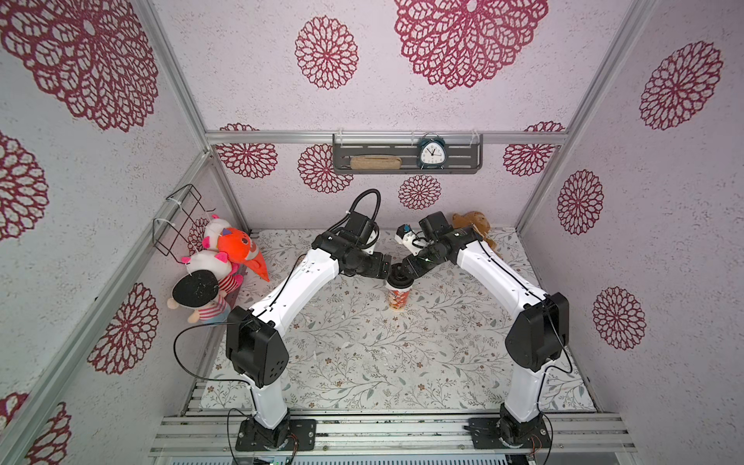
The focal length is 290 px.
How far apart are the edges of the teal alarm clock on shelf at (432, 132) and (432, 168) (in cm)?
12.5
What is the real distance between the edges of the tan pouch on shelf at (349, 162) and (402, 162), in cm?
16.7
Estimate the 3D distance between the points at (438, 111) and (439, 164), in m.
0.16
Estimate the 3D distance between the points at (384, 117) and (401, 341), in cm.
71.8
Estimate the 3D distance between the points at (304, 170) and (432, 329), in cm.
72.4
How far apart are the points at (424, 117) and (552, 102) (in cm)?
39.0
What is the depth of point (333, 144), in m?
0.92
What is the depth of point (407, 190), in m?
1.14
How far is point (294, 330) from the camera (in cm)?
94.9
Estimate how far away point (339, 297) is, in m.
1.03
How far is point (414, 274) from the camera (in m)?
0.77
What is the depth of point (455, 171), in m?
0.95
